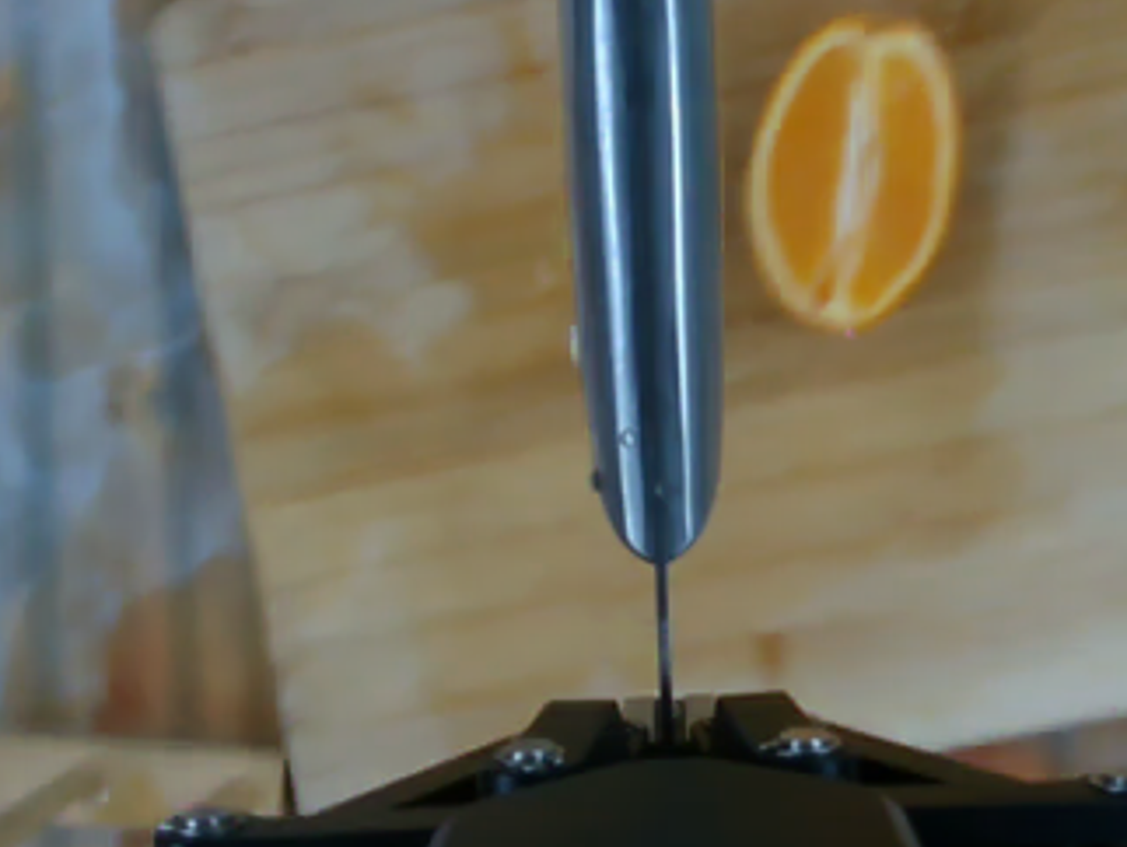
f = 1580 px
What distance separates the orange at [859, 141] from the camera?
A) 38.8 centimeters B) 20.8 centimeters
A)
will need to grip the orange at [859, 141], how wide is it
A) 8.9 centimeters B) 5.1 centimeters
B)
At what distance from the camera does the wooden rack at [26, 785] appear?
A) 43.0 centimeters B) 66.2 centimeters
A)
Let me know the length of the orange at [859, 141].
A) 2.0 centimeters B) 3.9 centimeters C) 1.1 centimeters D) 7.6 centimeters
D)
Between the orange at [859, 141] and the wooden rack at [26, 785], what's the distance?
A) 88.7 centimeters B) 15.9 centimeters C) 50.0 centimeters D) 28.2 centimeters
D)
